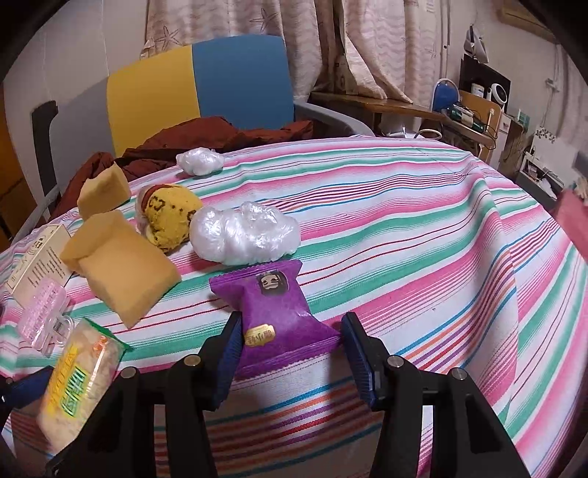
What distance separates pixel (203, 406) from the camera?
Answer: From the lens, pixel (203, 406) is about 63 mm away.
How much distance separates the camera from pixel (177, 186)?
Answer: Seen from the camera, pixel (177, 186) lies at a depth of 170 mm.
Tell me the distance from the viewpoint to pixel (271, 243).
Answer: Pixel (271, 243) is at a depth of 143 mm.
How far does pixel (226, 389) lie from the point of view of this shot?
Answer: The estimated depth of pixel (226, 389) from the camera is 75 mm.
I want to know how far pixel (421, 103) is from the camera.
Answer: Along the camera's viewing axis, pixel (421, 103) is 1040 mm out.
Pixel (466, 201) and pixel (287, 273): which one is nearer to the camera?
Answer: Of pixel (287, 273) and pixel (466, 201), the one nearer the lens is pixel (287, 273).
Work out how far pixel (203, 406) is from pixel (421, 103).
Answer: The actual distance between pixel (203, 406) and pixel (421, 103) is close to 1688 mm.
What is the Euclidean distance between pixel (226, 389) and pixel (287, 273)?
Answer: Between pixel (226, 389) and pixel (287, 273), the distance is 67 mm.
